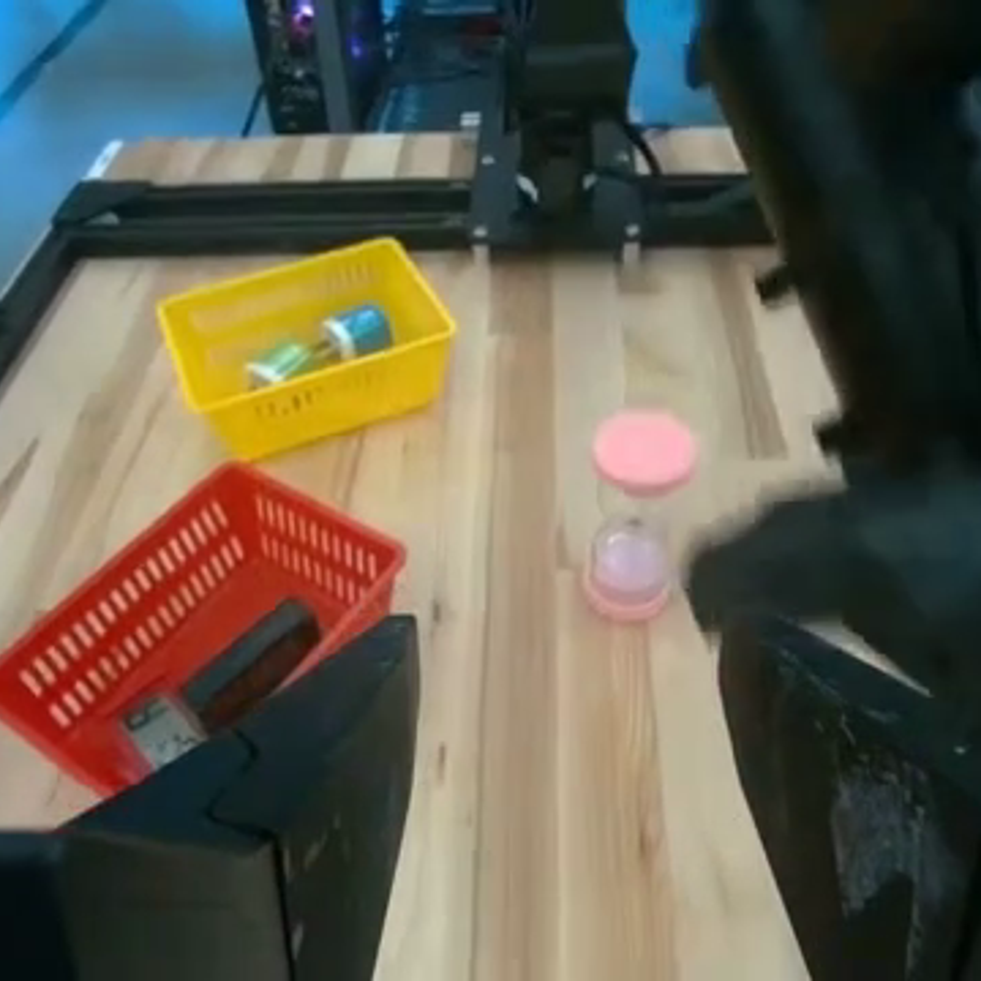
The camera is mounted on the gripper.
Relative to the gripper, is the red basket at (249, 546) on the left? Reply YES or NO.
YES
From the wrist camera, does the pink hourglass show up left or right of the gripper? Tell me briefly.
The pink hourglass is positioned to the gripper's right.
What is the remaining forward travel for the fingers to reach the pink hourglass? Round it. Use a full sentence.
Projected onto the approach axis, the distance from the fingertips to the pink hourglass comes to 0.26 m.
